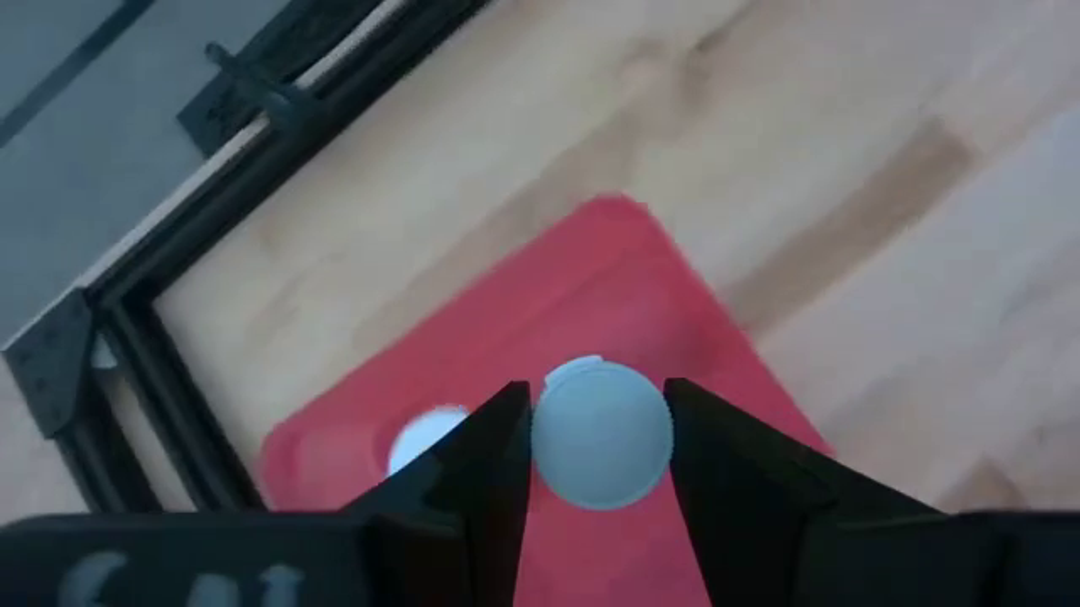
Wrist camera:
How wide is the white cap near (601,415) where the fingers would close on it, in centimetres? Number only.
2.5
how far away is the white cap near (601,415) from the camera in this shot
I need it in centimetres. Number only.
9.4
